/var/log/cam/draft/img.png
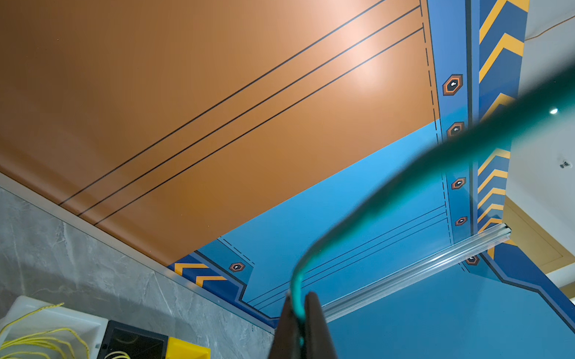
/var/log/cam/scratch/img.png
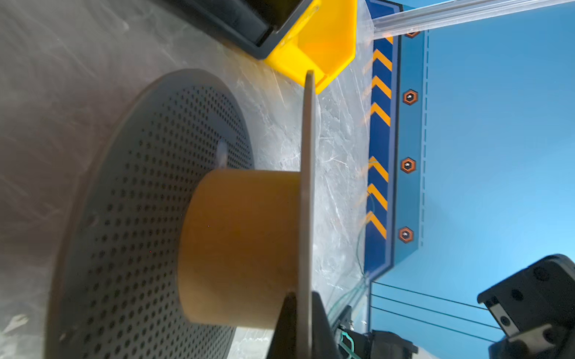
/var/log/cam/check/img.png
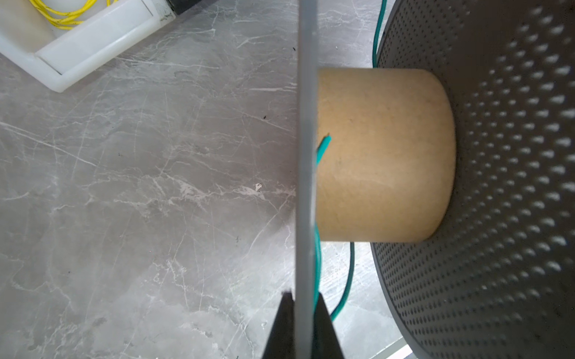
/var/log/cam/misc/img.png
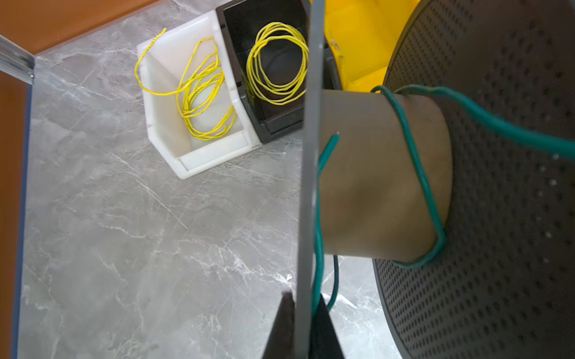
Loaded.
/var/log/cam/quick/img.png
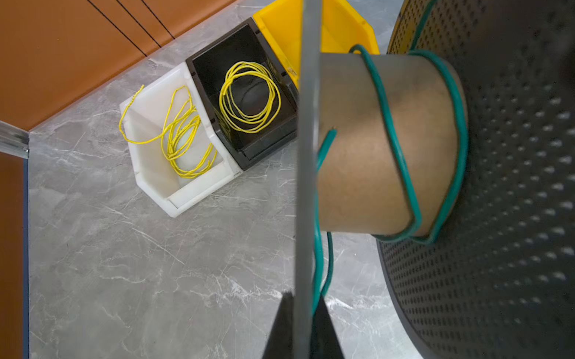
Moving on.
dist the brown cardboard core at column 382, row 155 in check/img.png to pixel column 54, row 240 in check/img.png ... 0.310 m
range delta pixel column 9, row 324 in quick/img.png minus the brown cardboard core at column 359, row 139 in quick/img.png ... 0.354 m
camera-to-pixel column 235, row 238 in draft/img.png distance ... 0.680 m
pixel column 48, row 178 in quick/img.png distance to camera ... 0.510 m
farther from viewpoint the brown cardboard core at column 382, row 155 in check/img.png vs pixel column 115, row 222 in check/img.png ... Pixel column 115, row 222 in check/img.png
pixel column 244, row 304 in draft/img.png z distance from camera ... 0.906 m
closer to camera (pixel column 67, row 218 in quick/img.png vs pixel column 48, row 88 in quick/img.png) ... Pixel column 67, row 218 in quick/img.png
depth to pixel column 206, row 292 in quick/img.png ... 0.360 m
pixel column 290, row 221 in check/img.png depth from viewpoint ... 0.251 m
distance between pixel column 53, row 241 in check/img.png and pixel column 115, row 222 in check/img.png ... 0.060 m
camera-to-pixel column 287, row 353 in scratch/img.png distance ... 0.068 m
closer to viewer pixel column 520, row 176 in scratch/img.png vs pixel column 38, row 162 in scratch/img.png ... Pixel column 38, row 162 in scratch/img.png
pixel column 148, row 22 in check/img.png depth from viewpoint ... 0.215 m
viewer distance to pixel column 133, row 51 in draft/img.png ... 0.377 m
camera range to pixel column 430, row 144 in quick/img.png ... 0.092 m
